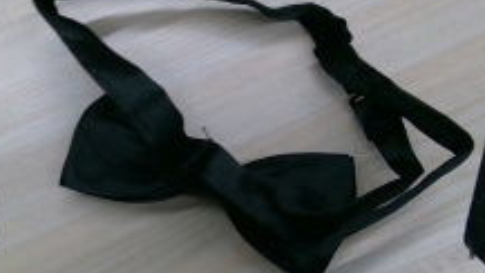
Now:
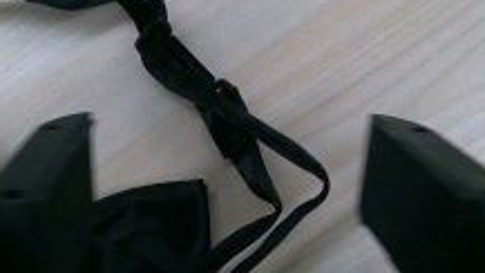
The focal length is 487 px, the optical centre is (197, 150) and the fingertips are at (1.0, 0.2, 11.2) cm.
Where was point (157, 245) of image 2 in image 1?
[316, 191]
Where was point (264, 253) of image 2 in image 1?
[395, 208]
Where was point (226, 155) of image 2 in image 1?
[371, 138]
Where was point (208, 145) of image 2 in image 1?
[355, 131]
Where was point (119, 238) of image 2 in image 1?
[288, 183]
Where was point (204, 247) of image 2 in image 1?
[351, 197]
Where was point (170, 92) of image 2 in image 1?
[334, 87]
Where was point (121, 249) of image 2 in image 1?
[290, 190]
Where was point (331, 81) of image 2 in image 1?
[449, 101]
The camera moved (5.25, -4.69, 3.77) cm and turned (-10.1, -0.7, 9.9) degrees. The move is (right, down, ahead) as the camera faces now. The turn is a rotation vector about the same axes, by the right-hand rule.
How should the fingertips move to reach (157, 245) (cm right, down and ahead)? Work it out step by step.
Match in image 1: (316, 191)
Lens distortion: small
Without the rotation = (316, 191) rotated by (10.1, 0.7, -9.9) degrees = (321, 84)
Parallax in x = 321 - 157 = 164 px
Pixels from centre = 321 - 197 = 124 px
Depth = (focal length · move right - pixels from centre · move ahead) / parallax = (487 · 5.25 - 124 · 3.77) / 164 = (2556.75 - 467.48) / 164 = 2089.27 / 164 = 12.7 cm
Right of the camera = (x - centre x) · depth / focal length = (157 - 197) · 12.7 / 487 = -1.0 cm
Down from the camera = (y - centre y) · depth / focal length = (245 - 150) · 12.7 / 487 = 2.5 cm
From the fingertips = (right, down, depth) - fingertips = (-1.0, 2.5, 12.7) - (1.0, 0.2, 11.2) = (-2.0, 2.3, 1.5) cm
If I closed now, would that point be between the fingertips? no
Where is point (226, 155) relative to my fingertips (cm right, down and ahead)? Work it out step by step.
Match in image 1: (371, 138)
Lens distortion: small
Without the rotation = (371, 138) rotated by (10.1, 0.7, -9.9) degrees = (370, 19)
Parallax in x = 370 - 226 = 144 px
Pixels from centre = 370 - 197 = 173 px
Depth = (focal length · move right - pixels from centre · move ahead) / parallax = (487 · 5.25 - 173 · 3.77) / 144 = (2556.75 - 652.21) / 144 = 1904.54 / 144 = 13.2 cm
Right of the camera = (x - centre x) · depth / focal length = (226 - 197) · 13.2 / 487 = 0.8 cm
Down from the camera = (y - centre y) · depth / focal length = (155 - 150) · 13.2 / 487 = 0.1 cm
From the fingertips = (right, down, depth) - fingertips = (0.8, 0.1, 13.2) - (1.0, 0.2, 11.2) = (-0.2, -0.1, 2.0) cm
If I closed now, would that point be between the fingertips? no
